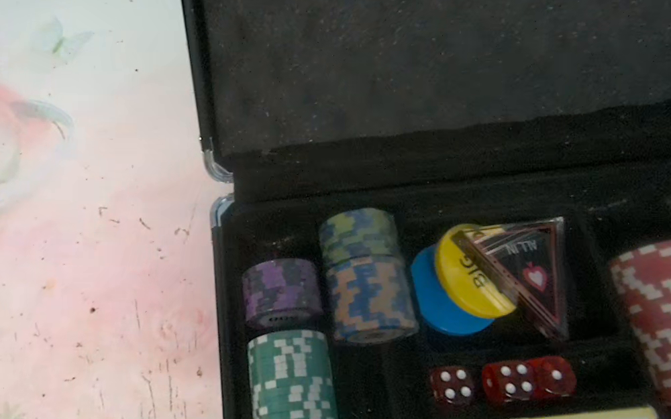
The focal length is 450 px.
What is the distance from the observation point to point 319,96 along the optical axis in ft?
0.834

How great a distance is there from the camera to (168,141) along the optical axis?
0.299 m

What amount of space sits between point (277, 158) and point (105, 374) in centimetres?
15.1

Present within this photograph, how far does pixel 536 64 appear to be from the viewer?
274 mm

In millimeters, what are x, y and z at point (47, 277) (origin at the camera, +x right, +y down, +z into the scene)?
(-177, 39, 245)

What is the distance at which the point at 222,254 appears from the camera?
0.241 m

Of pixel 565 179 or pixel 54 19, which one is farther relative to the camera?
pixel 54 19

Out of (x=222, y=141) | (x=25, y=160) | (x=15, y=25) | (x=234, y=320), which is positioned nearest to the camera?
(x=234, y=320)

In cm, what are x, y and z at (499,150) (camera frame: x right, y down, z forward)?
(8.3, -2.8, 27.9)

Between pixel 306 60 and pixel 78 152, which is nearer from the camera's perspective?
pixel 306 60

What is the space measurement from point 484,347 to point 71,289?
0.237 metres

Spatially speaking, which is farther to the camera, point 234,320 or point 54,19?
point 54,19

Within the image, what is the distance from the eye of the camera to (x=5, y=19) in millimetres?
323

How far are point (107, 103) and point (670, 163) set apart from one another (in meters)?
0.341

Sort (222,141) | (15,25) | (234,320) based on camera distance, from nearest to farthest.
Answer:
(234,320) < (222,141) < (15,25)

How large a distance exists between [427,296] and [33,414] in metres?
0.224

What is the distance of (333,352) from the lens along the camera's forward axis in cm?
25.0

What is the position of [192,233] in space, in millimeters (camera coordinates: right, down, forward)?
(-90, 14, 273)

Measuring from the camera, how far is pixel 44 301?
238 millimetres

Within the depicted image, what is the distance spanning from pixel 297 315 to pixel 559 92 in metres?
0.181

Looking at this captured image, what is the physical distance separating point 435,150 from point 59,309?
23.5 centimetres

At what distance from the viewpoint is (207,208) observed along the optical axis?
28.2 centimetres

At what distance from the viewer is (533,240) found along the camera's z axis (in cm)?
27.8
